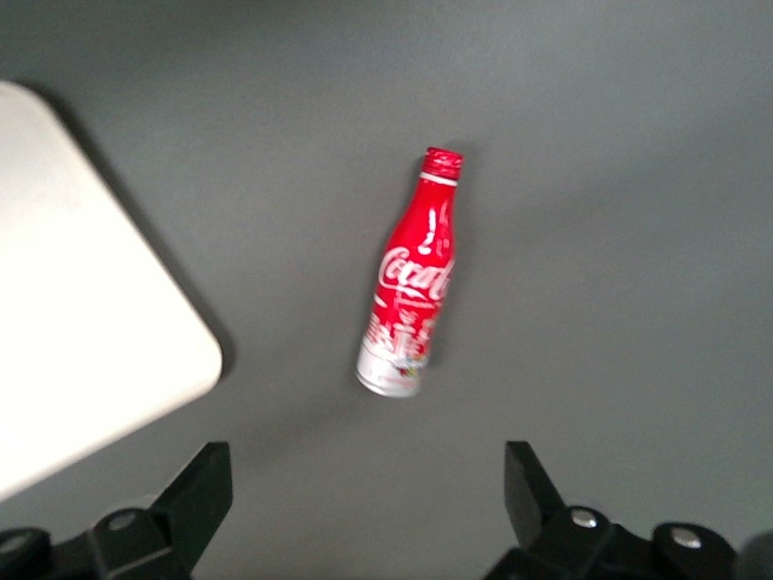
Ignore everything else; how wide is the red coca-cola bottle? 50mm
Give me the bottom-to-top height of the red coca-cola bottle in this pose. 54mm
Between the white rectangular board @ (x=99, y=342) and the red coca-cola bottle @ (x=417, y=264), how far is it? 274mm
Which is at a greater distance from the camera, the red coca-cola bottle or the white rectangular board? The white rectangular board
